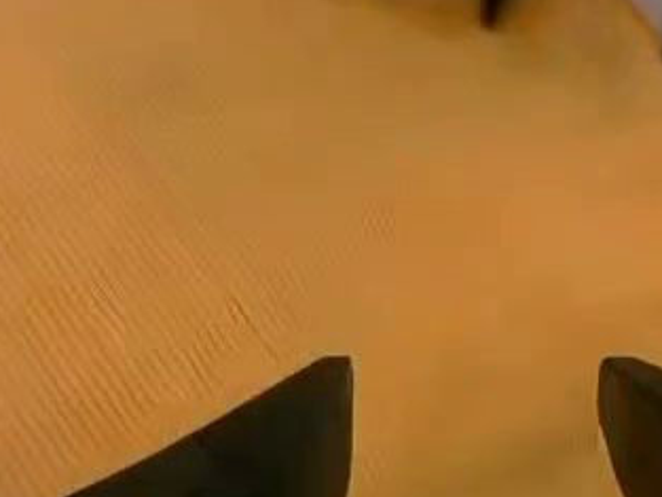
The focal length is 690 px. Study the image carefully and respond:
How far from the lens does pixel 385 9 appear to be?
0.554ft

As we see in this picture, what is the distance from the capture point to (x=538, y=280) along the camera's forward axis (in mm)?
149

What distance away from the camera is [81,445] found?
117mm

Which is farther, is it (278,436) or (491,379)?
(491,379)

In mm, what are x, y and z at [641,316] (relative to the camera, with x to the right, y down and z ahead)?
(71, 15, 151)

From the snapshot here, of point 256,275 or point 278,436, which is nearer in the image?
point 278,436

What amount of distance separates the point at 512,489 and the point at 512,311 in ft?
0.121

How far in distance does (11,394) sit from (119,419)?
0.058 ft

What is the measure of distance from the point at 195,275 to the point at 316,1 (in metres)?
0.075

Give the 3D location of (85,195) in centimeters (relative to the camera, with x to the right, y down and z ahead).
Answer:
(-4.6, -1.0, 13.5)

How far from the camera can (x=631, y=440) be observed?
0.091 meters

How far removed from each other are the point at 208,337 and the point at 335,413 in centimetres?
3.9

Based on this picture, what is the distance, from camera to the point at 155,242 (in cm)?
13.4

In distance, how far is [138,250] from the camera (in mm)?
133

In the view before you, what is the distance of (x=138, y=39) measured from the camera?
151mm

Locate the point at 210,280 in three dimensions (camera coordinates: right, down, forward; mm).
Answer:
(-23, 6, 134)

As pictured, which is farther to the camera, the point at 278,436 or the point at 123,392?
the point at 123,392

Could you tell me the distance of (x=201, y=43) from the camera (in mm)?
154

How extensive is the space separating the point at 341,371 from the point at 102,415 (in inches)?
1.77

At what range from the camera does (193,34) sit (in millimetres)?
154
